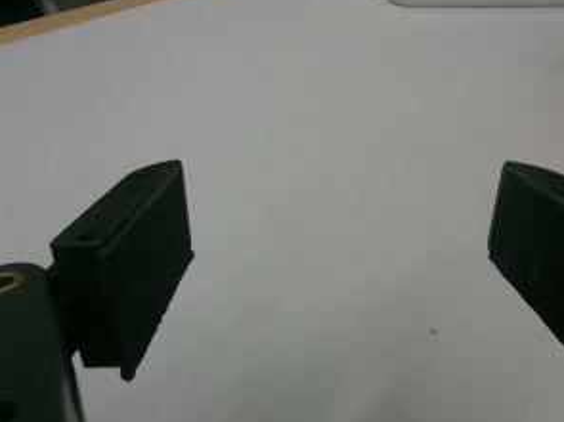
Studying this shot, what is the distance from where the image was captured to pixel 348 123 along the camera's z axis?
0.28 metres

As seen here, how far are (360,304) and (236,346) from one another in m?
0.06

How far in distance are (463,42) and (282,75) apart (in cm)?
16.4

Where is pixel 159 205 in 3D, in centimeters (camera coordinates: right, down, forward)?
(-2.6, -0.1, 9.2)

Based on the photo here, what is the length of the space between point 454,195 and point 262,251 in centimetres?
11.0

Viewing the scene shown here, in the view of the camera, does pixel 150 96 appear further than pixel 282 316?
Yes

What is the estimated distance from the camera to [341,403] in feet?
0.50

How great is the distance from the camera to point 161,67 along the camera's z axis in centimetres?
34.8

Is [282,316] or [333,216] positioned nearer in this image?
[282,316]

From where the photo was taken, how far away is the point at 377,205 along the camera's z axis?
22.3 cm

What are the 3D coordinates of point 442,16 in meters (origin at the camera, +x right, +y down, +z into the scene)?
(0.156, -0.190, 0.389)

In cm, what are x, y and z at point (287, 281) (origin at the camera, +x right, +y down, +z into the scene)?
(0.3, 3.3, 19.4)

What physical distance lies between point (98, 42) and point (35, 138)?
146 millimetres

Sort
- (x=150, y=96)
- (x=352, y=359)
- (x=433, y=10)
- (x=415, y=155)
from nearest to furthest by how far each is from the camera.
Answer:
(x=352, y=359) → (x=415, y=155) → (x=150, y=96) → (x=433, y=10)

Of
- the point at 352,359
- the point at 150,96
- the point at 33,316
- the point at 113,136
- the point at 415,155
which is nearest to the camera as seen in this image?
the point at 33,316

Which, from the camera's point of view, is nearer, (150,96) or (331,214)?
(331,214)

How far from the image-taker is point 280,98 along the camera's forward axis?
30.4 cm

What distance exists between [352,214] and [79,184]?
0.16 meters

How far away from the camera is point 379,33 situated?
1.214 ft

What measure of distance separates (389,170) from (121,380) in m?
0.17

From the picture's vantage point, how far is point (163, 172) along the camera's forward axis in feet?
0.33

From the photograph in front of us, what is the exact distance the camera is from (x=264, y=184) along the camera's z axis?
0.24m

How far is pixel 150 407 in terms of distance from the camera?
15.9 centimetres
